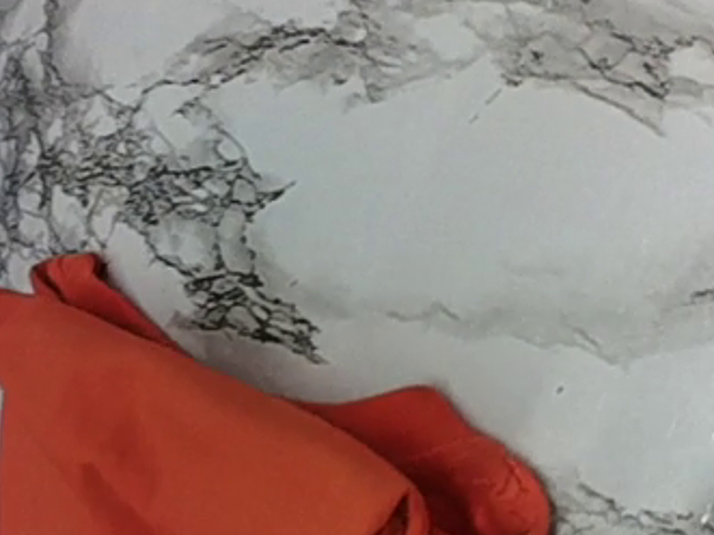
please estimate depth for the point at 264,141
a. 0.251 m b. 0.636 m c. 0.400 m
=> a. 0.251 m
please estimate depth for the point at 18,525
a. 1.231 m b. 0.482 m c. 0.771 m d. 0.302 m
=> d. 0.302 m
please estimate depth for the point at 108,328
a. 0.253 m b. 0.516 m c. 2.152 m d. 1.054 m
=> a. 0.253 m
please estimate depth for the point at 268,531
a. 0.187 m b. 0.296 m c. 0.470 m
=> a. 0.187 m
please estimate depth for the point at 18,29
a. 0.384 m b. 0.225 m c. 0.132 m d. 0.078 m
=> a. 0.384 m
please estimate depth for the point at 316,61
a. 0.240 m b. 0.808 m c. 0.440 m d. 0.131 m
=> a. 0.240 m
